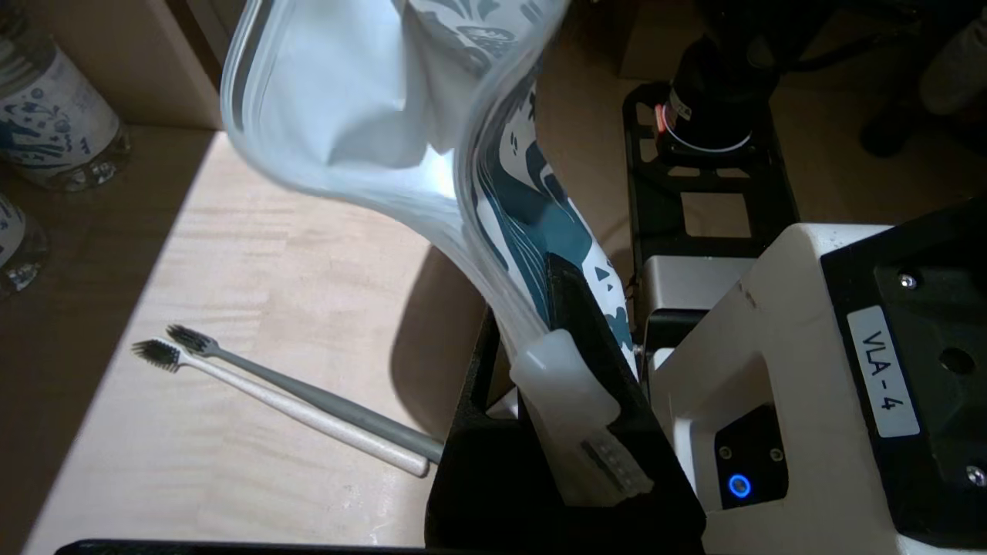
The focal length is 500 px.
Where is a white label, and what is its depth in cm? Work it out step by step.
Location: (892, 407)
Opposite edges: (864, 309), (900, 436)
Size in pixels = sqrt((900 - 864)**2 + (436 - 309)**2) = 132 px
Physical size ~ 4.0 cm
Distance = focal length * physical size / size in pixels = 500 * 4.0 / 132 = 15.2 cm
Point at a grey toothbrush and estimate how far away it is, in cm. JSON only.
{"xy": [197, 341], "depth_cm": 29.0}
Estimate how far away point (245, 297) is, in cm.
31.3
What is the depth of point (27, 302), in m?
0.307
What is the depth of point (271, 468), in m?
0.267
